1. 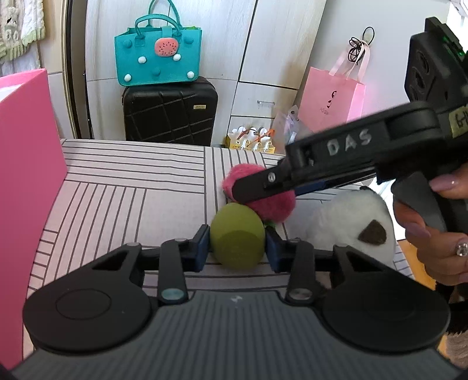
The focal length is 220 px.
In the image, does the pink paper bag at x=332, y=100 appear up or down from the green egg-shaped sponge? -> up
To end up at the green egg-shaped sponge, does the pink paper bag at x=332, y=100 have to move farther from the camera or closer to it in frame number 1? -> closer
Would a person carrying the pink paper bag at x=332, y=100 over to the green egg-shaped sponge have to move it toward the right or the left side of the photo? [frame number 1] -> left
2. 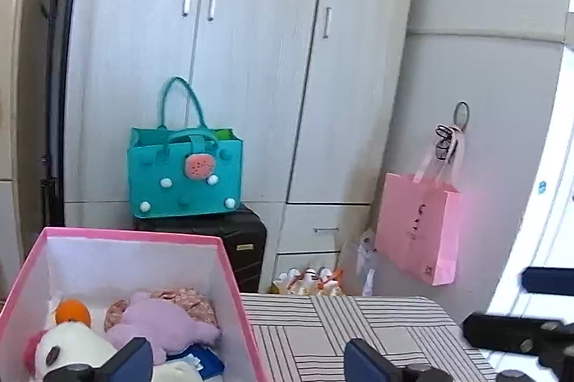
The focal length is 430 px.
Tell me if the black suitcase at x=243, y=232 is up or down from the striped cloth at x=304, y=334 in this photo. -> up
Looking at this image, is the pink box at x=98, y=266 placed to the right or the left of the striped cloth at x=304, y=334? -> left
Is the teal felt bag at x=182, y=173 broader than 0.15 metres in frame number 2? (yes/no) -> yes
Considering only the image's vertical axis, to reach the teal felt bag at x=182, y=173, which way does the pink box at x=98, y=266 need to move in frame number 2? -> up
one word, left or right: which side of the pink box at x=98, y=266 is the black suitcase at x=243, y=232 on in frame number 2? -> right
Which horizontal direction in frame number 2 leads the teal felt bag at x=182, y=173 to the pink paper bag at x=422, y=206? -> right
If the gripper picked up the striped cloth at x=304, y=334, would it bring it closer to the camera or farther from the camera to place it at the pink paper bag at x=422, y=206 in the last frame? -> farther
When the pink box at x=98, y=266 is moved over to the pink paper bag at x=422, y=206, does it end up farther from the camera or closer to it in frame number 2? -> farther
